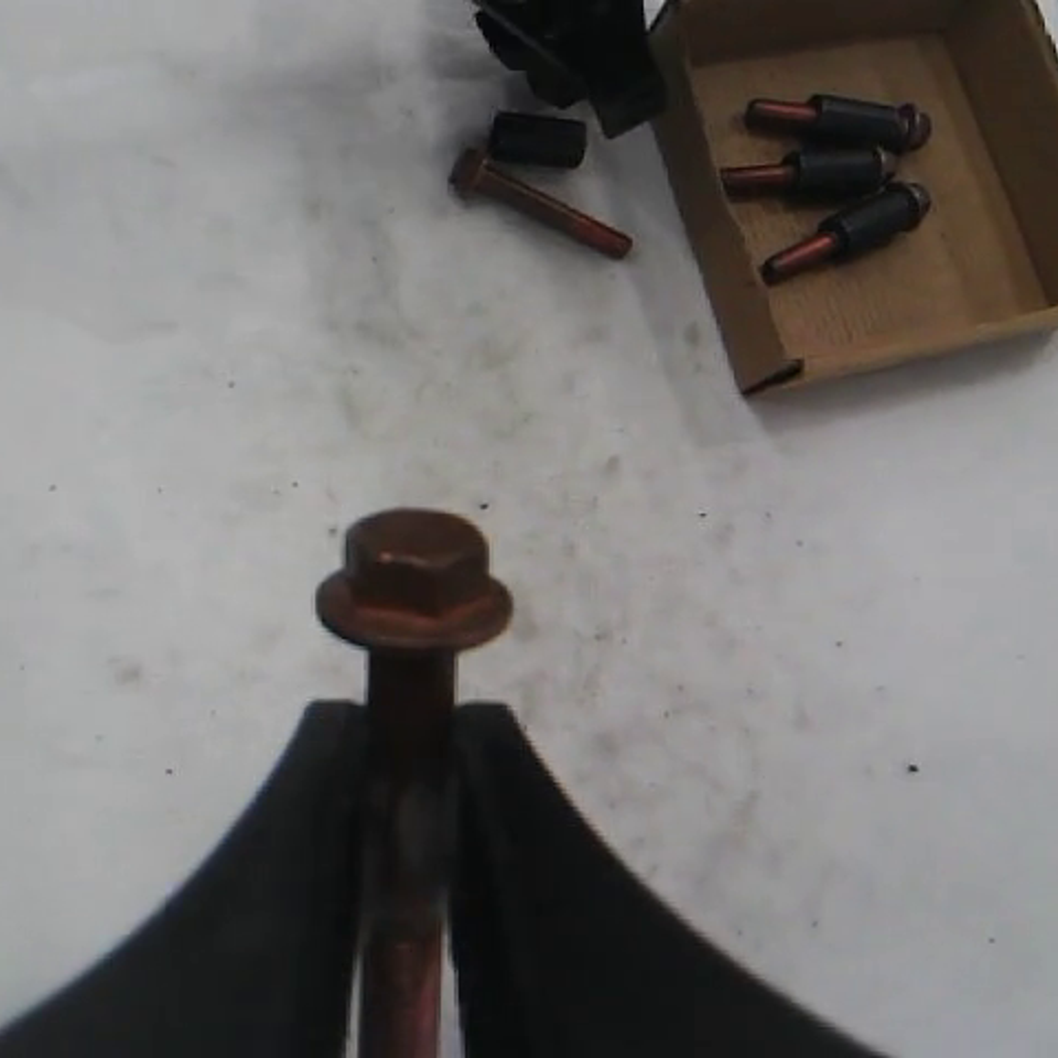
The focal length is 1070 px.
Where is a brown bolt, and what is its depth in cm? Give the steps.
Pixel: (479, 175)
Edge pixels: (457, 166), (629, 251)
Apparent size = sqrt((629 - 457)^2 + (251 - 166)^2) = 192 px
Physical size: about 7.3 cm
Depth = focal length * physical size / apparent size = 1070 * 7.3 / 192 = 40.7 cm
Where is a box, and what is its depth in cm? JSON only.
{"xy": [1012, 254], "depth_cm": 45.0}
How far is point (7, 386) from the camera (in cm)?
36.1
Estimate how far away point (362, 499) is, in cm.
37.6
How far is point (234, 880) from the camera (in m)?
0.08
